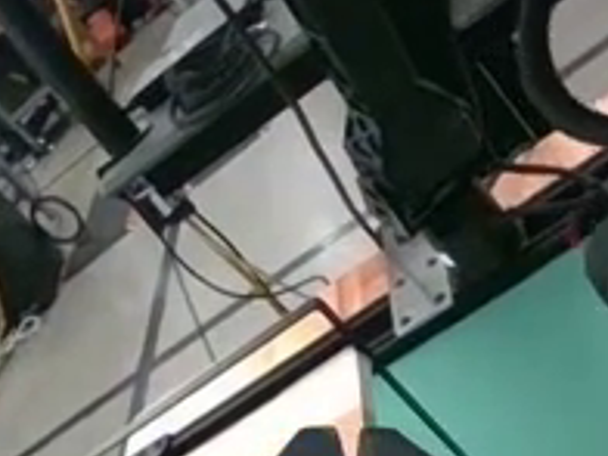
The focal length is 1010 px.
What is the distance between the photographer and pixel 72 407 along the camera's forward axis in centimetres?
350.2

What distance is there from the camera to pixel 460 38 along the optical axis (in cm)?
104.5

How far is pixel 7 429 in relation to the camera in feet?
12.376

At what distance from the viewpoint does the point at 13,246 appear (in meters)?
4.602

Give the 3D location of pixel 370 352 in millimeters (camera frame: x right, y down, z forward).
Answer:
(49, 95, 763)

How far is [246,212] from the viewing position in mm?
3564

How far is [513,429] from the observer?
24.12 inches

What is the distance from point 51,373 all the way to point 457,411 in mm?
3494

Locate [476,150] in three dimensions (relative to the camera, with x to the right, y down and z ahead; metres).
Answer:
(0.114, -0.051, 0.686)

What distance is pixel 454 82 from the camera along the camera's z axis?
1057 millimetres

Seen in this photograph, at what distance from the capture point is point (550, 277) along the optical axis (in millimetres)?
702

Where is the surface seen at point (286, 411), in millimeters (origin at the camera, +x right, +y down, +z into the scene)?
(-9, 92, 500)

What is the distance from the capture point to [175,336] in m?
3.366
